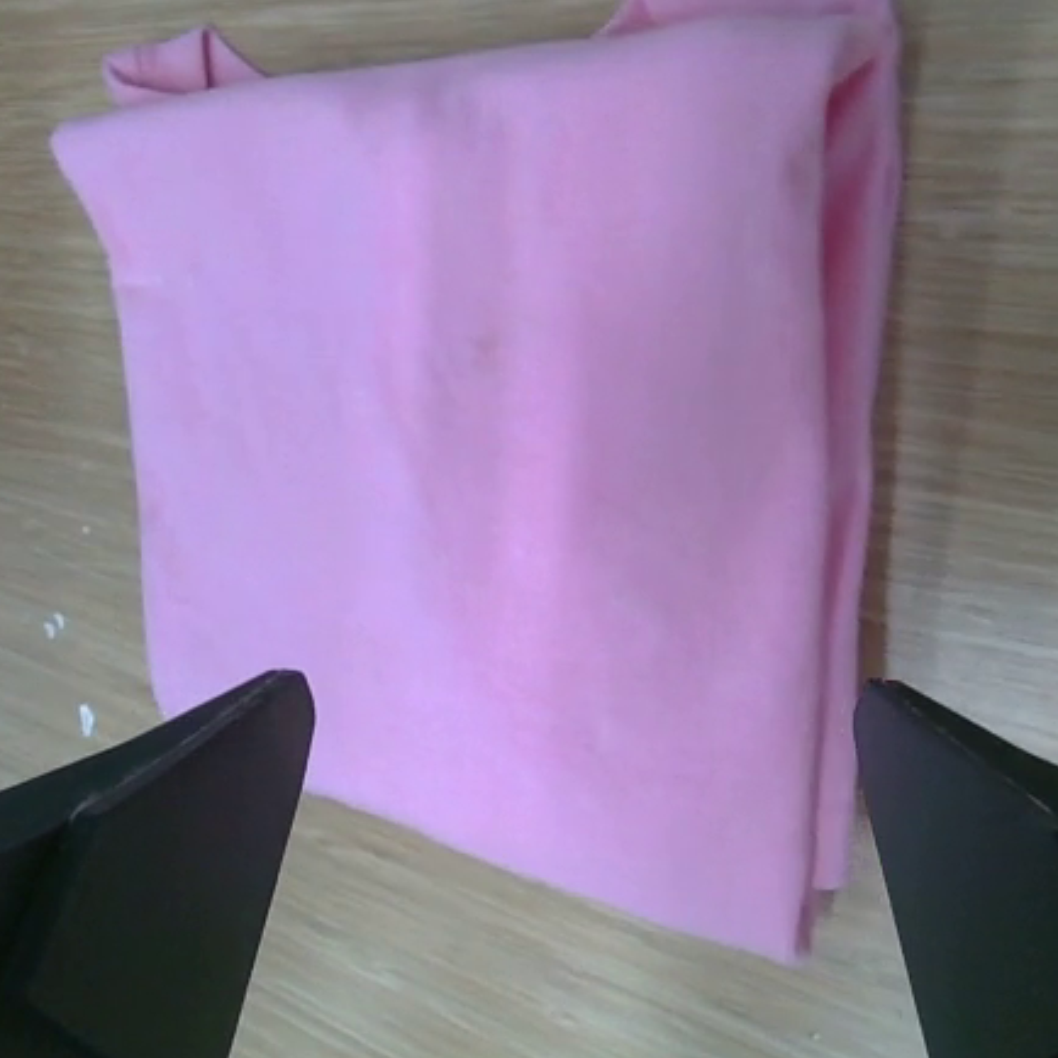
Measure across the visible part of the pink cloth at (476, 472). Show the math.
Physical size: about 20.2 cm
Opposite edges: (476, 54), (476, 854)
Size in the image = 854 - 54 = 800 px
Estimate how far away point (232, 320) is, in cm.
26.5
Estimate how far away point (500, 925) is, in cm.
31.4
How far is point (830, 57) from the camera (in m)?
0.16
